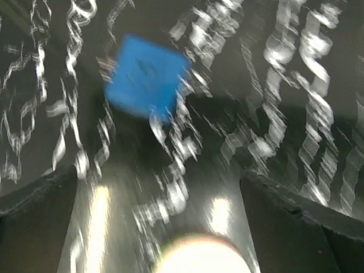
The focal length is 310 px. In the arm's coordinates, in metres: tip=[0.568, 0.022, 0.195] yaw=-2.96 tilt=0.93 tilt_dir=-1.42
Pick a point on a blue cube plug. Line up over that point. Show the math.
Blue cube plug: at (147, 86)
Going straight down, the gripper lands at: (154, 165)
Gap right in the picture ≈ -0.008 m
Gap up in the picture ≈ 0.069 m
Picture right, in the arm's axes = (cos(yaw), sin(yaw)) = (cos(-2.96), sin(-2.96)) = (-0.984, -0.181)
Picture up, in the arm's axes = (-sin(yaw), cos(yaw)) = (0.181, -0.984)
Move = gap right * picture right + gap up * picture up = -0.008 * (-0.984, -0.181) + 0.069 * (0.181, -0.984) = (0.020, -0.066) m
Target = tip + move = (0.568, 0.022) + (0.020, -0.066) = (0.588, -0.044) m
Length of the move = sqrt(0.020^2 + (-0.066)^2) = 0.069 m
Lined up to begin with (within 0.02 m)? 0.069 >= 0.02, so no
